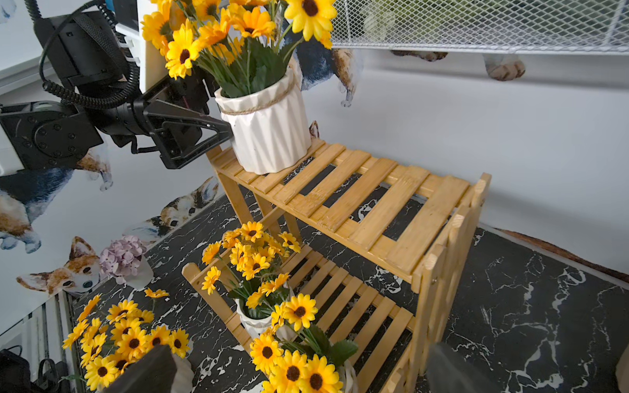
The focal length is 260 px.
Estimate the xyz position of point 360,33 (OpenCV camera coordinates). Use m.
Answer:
(0.064, -0.215, 0.384)

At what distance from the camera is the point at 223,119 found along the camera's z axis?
263mm

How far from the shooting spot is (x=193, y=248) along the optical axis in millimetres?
630

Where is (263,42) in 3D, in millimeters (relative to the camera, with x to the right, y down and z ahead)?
(-47, -129, 240)

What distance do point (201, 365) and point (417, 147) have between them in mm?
567

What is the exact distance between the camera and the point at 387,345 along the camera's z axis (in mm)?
382

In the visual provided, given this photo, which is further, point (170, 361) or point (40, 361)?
point (40, 361)

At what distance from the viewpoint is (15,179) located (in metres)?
0.505

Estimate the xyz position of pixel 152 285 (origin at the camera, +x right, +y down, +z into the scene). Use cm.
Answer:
(-37.2, 19.1, 57.3)

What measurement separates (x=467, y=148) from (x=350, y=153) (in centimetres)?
32.0

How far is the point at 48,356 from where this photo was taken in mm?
494

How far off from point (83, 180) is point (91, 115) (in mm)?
402

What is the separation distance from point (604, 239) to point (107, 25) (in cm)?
71.2

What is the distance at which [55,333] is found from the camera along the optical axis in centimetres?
53.3

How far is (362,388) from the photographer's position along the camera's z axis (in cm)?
34.8

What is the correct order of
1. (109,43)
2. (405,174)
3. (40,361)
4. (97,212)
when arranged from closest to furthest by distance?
(405,174)
(109,43)
(40,361)
(97,212)

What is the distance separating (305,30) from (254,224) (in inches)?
9.55

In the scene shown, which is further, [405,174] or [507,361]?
[507,361]

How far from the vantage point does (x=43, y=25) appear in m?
0.248

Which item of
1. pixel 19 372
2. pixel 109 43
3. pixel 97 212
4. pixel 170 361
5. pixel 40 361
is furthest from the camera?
pixel 97 212

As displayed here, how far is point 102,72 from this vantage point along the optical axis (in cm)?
28.1

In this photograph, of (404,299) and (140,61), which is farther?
(404,299)

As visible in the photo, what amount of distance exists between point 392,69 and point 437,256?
44.5 cm
